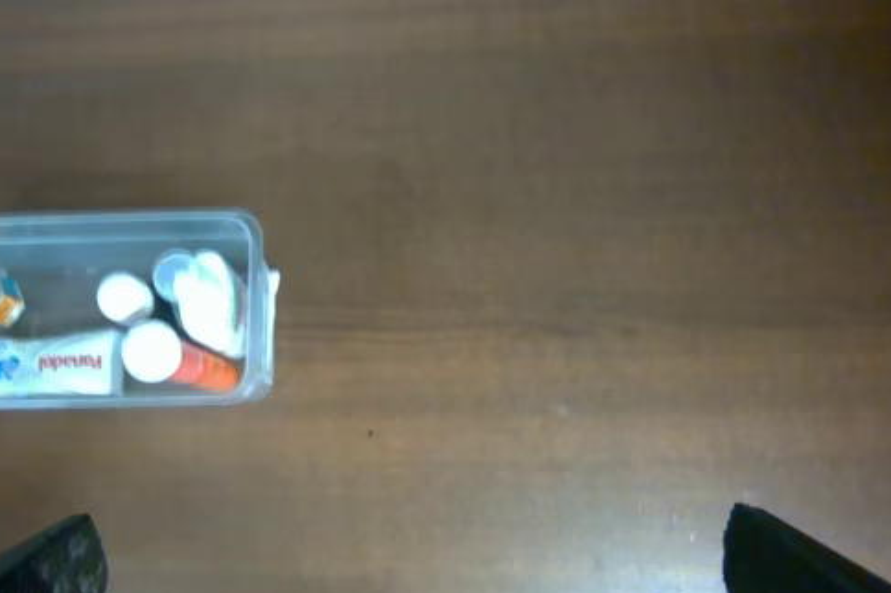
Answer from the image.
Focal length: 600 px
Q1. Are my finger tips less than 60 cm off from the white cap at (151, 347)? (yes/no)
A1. yes

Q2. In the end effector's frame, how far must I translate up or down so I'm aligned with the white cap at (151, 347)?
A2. down: 8.6 cm

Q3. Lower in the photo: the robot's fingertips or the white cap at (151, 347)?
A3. the robot's fingertips

